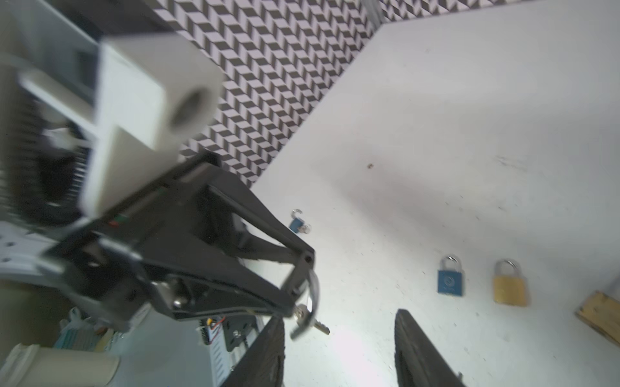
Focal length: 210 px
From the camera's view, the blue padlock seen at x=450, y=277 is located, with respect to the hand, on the right.
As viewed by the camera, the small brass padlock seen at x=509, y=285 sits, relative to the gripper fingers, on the right.
